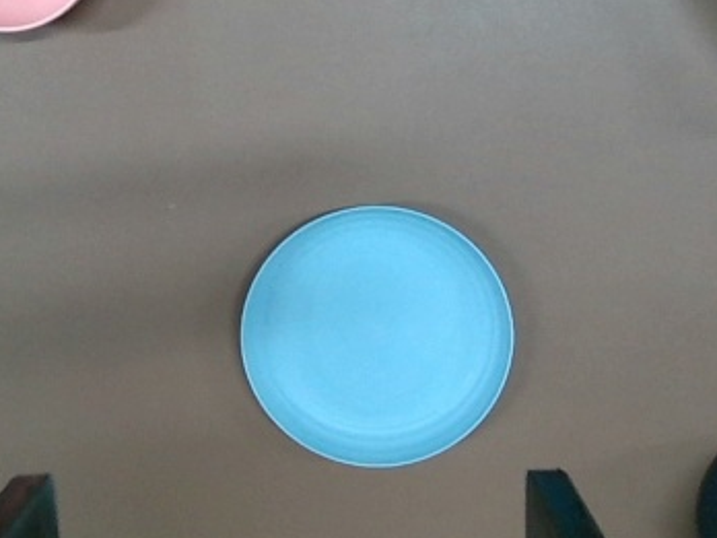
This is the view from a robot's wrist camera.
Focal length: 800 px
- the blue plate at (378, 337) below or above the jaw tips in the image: above
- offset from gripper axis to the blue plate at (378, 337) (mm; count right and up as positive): [38, -101]
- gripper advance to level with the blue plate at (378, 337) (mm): 434
